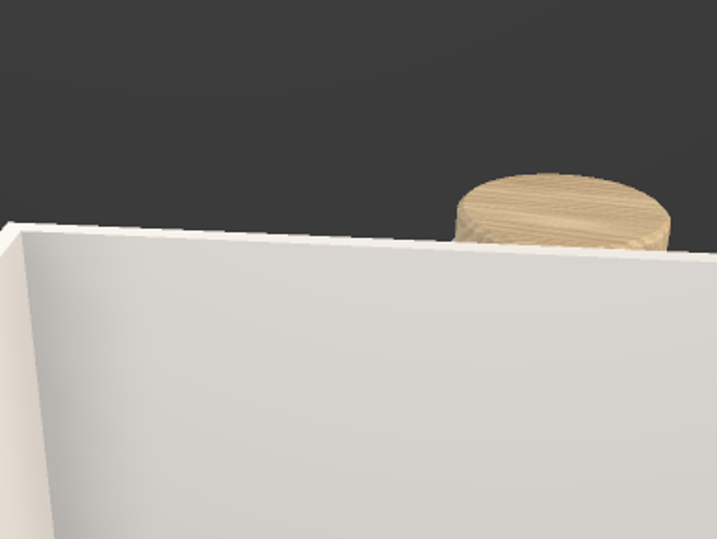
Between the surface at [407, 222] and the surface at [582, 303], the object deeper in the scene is the surface at [407, 222].
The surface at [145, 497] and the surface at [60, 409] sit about 44 millimeters from each other.
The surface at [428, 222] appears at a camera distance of 680 millimeters.
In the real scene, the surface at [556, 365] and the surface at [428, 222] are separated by 293 millimeters, point to point.
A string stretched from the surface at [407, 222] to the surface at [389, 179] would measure 26 millimeters.
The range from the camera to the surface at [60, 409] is 413 millimeters.
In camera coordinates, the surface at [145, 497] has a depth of 425 millimeters.
